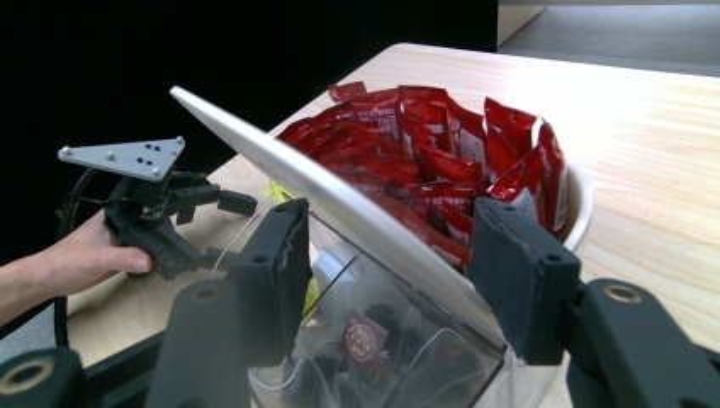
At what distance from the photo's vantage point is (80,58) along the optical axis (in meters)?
0.62

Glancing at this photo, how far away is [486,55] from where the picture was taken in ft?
1.66

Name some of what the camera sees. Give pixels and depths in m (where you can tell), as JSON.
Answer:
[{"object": "clear plastic container", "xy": [382, 357]}, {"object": "white bowl", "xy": [583, 196], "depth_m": 0.135}]

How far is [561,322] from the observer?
0.07m

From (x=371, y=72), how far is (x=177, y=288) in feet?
1.36

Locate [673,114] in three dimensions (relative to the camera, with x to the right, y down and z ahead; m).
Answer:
(0.280, -0.079, 0.327)

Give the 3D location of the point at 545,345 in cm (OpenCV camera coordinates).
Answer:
(3.9, 2.9, 7.6)

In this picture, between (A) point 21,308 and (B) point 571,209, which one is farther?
(A) point 21,308

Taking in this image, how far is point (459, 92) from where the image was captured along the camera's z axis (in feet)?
1.51

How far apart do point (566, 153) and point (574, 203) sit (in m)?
0.23

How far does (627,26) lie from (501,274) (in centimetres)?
186.3

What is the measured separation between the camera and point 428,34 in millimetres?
1065

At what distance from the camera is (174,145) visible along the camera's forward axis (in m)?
0.33

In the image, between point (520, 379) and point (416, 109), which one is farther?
point (416, 109)

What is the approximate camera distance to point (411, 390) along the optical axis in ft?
0.47

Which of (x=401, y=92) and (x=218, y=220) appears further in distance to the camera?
(x=218, y=220)

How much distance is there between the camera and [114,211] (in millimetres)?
321

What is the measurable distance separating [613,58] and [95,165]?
1.64 metres
